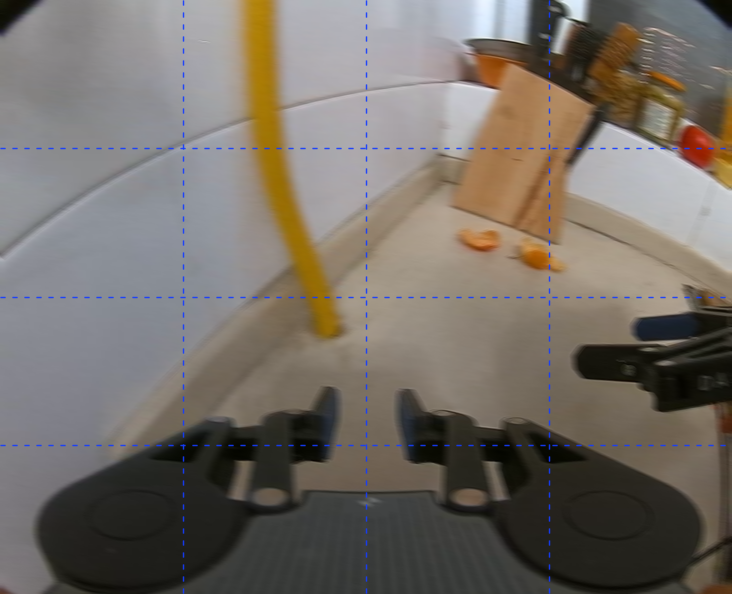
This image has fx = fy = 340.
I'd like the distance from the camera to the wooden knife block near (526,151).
12.9 inches.
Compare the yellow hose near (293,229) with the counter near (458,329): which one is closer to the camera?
The yellow hose.
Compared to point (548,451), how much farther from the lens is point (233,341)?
5.1 inches.
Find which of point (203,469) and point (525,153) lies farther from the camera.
Point (525,153).
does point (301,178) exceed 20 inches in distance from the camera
No.
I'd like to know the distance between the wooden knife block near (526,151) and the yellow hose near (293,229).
11.6 inches.
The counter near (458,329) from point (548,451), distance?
7.8 inches.
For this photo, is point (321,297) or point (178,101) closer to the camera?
Point (178,101).
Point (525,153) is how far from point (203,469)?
16.1 inches.
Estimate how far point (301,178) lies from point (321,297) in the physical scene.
3.4 inches.
